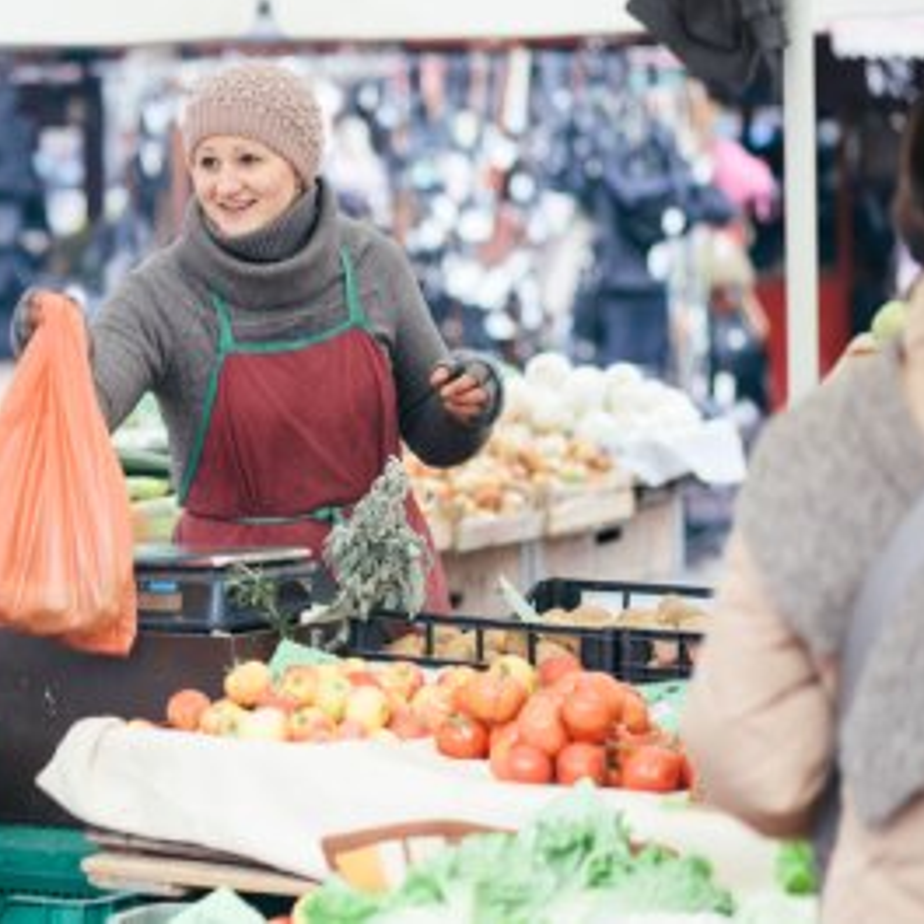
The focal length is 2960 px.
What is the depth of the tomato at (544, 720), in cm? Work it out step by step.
Edge pixels: (559, 696), (529, 744)
True size: about 8.6 cm
Size in pixels = sqrt((559 - 529)^2 + (744 - 696)^2) = 57 px
Depth = focal length * true size / size in pixels = 2960 * 8.6 / 57 = 446.6 cm
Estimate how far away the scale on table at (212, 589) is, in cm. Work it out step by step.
Edge pixels: (136, 581), (317, 589)
True size: about 31.1 cm
Size in pixels = sqrt((317 - 136)^2 + (589 - 581)^2) = 181 px
Depth = focal length * true size / size in pixels = 2960 * 31.1 / 181 = 508.6 cm
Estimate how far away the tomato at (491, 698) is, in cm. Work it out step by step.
Edge pixels: (466, 680), (517, 714)
True size: about 9.5 cm
Size in pixels = sqrt((517 - 466)^2 + (714 - 680)^2) = 61 px
Depth = focal length * true size / size in pixels = 2960 * 9.5 / 61 = 461.0 cm
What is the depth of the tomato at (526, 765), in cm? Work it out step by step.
Edge pixels: (490, 762), (554, 764)
True size: about 9.6 cm
Size in pixels = sqrt((554 - 490)^2 + (764 - 762)^2) = 64 px
Depth = focal length * true size / size in pixels = 2960 * 9.6 / 64 = 444.0 cm
